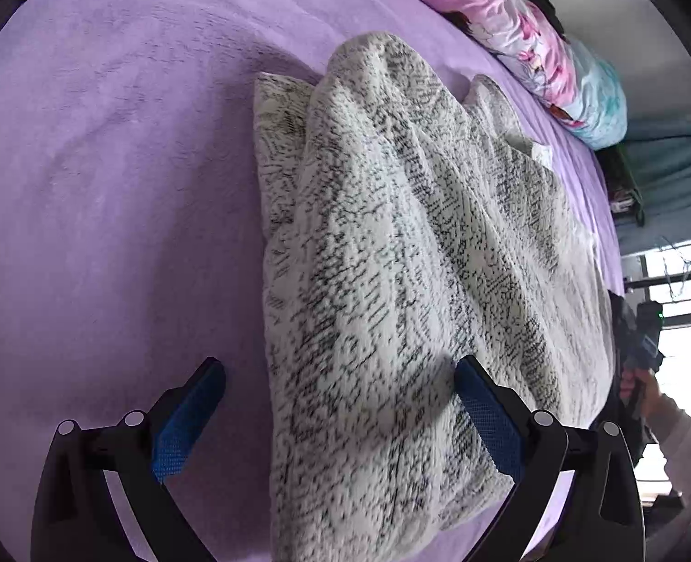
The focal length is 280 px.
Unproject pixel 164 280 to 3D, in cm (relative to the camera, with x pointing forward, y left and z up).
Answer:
(9.4, 7.0, 0.1)

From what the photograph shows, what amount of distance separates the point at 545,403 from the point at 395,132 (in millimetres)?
192

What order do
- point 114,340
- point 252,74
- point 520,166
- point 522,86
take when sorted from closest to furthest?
point 114,340
point 252,74
point 520,166
point 522,86

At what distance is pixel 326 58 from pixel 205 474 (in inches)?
9.86

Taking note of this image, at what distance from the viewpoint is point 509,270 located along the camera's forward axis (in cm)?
13.9

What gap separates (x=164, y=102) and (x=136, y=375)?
125mm

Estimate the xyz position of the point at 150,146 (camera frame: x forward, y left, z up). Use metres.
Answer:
(0.093, 0.085, 0.060)

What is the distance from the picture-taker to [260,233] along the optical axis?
0.382 feet

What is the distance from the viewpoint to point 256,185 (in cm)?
11.8

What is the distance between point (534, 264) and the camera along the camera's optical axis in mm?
221

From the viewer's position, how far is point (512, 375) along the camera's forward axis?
0.456 ft

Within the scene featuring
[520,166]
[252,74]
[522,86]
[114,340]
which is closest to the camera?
[114,340]

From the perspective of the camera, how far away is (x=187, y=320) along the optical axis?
0.097 m

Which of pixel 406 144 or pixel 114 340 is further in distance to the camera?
pixel 406 144

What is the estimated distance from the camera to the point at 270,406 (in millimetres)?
106

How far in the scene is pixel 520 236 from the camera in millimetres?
217

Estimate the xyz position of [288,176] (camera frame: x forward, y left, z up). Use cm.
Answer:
(11.7, 2.4, 4.6)

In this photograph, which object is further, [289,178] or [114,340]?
[289,178]

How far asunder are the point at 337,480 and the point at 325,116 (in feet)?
0.458

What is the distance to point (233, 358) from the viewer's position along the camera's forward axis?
0.103m

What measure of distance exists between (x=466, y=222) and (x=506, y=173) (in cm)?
13.5

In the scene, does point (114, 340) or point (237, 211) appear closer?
point (114, 340)

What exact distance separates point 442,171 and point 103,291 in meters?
0.173
